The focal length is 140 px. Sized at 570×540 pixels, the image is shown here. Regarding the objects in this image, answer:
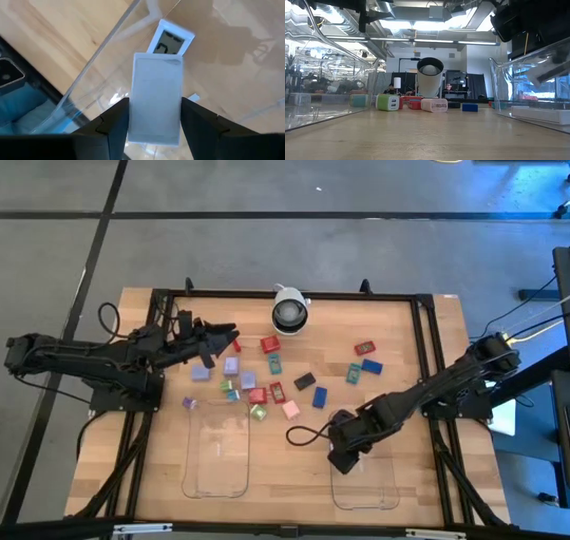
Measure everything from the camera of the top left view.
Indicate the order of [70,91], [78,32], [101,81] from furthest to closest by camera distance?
1. [70,91]
2. [101,81]
3. [78,32]

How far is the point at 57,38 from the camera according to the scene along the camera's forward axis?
0.203 meters

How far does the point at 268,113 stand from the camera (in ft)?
0.523

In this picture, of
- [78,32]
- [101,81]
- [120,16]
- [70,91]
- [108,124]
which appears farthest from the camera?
[70,91]

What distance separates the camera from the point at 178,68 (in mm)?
99

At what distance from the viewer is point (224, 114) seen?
0.175 m

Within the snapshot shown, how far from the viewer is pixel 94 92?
224mm

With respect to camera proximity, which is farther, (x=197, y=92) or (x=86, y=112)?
(x=86, y=112)

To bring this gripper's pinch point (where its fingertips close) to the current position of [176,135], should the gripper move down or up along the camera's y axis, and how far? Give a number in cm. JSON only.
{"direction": "down", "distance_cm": 1.9}

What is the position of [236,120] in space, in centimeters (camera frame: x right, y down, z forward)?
(11.4, 5.0, 17.4)

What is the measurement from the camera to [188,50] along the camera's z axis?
157 mm

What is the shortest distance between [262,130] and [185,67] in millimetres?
120

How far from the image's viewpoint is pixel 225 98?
167mm

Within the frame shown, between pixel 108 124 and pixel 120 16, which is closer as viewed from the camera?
pixel 108 124

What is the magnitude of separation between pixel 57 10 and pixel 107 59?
89 mm

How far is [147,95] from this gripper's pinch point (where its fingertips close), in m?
0.015

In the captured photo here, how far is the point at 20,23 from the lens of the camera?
0.212 metres

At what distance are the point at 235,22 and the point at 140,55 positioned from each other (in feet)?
0.330

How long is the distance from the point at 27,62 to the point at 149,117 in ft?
0.831

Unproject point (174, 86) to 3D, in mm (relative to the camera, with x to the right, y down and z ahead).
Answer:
(22, 5, 98)

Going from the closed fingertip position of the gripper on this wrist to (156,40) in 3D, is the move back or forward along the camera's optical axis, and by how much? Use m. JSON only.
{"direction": "forward", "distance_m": 0.032}

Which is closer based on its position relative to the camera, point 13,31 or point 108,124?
point 108,124

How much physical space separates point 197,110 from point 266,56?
113 millimetres

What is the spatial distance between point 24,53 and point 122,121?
0.821 ft

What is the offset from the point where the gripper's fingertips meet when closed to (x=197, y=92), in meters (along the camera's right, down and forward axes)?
(0.056, -0.003, 0.065)

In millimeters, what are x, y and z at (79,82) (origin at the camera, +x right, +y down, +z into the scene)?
(-97, 5, 226)

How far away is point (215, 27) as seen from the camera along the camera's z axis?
5.53 inches
